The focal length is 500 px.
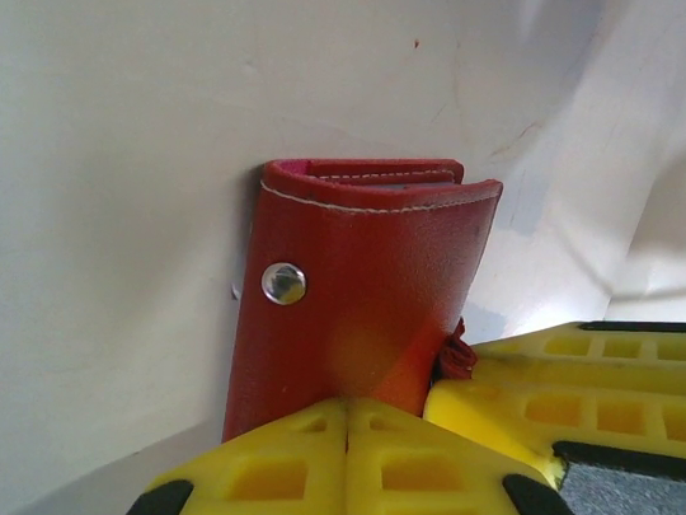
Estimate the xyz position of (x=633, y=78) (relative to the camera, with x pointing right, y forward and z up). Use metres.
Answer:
(0.160, 0.270, 0.098)

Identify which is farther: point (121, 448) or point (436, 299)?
point (436, 299)

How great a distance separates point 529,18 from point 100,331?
5.29 inches

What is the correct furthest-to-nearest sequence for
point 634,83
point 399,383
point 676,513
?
1. point 634,83
2. point 399,383
3. point 676,513

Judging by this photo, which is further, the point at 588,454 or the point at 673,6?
the point at 673,6

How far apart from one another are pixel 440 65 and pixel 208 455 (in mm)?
90

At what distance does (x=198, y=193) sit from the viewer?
70 mm

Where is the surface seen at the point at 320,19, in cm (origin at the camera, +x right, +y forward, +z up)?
(-0.3, 7.6, 3.7)

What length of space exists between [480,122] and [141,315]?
4.09 inches

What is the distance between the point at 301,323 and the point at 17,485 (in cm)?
4.3

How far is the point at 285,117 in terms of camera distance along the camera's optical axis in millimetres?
78

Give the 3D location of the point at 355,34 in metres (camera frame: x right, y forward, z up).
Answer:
(0.002, 0.084, 0.038)

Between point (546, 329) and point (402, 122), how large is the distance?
70mm

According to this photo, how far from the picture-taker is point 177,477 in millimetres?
66

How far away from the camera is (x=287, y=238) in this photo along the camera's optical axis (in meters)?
0.075

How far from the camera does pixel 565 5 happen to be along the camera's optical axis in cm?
15.6

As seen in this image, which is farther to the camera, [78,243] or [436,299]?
[436,299]

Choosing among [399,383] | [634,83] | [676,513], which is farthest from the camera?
[634,83]

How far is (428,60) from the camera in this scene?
0.342 feet

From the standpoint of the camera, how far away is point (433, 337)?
11.4cm

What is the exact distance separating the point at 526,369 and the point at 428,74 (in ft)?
0.236

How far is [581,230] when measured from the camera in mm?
300

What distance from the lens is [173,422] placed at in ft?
0.269
